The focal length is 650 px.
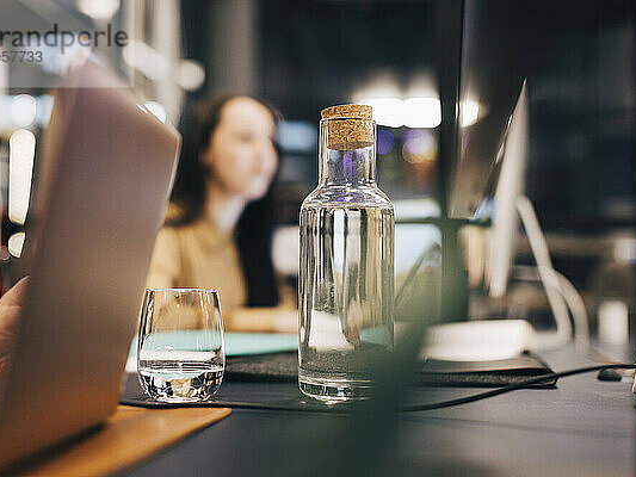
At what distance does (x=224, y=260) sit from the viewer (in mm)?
2201

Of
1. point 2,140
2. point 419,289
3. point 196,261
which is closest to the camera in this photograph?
point 419,289

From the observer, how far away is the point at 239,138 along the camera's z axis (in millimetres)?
2168

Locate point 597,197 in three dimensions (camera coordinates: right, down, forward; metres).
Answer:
(2.23, -0.33, 5.23)

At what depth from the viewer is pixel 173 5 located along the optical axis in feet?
11.8

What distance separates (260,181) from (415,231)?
4.02 feet

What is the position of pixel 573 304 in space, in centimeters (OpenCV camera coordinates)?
(61, 16, 156)

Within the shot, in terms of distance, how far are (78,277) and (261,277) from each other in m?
1.94

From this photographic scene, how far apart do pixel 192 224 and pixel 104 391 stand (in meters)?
1.84

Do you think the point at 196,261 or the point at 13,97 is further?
the point at 13,97

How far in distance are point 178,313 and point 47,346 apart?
0.65 feet

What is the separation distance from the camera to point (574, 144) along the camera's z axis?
17.7 feet

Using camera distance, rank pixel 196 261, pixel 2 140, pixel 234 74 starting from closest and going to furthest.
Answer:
pixel 196 261
pixel 2 140
pixel 234 74

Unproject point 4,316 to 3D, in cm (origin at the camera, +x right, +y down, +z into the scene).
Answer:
(-21, 5, 43)

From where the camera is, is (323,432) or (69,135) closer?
(69,135)

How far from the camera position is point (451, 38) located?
1.21ft

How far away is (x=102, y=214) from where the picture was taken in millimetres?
325

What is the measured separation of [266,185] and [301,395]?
5.82ft

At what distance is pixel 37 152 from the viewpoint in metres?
0.37

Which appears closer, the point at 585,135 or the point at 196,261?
the point at 196,261

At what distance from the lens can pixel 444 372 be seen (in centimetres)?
58

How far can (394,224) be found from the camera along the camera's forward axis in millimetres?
518

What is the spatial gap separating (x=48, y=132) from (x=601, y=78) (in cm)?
452
